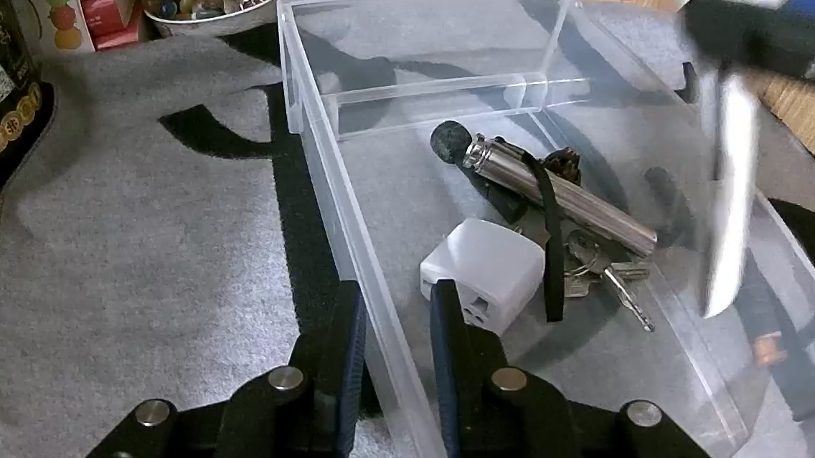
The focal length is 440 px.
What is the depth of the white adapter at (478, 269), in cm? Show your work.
Physical size ≈ 4.1 cm
Edge pixels: (436, 246), (531, 299)
Size in the image = √((531 - 436)² + (299 - 246)²) = 109 px
Distance from the camera = focal length × physical size / size in the image = 440 × 4.1 / 109 = 16.6 cm
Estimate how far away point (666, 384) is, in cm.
15.4
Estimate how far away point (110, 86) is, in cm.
21.7
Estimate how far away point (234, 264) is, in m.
0.176
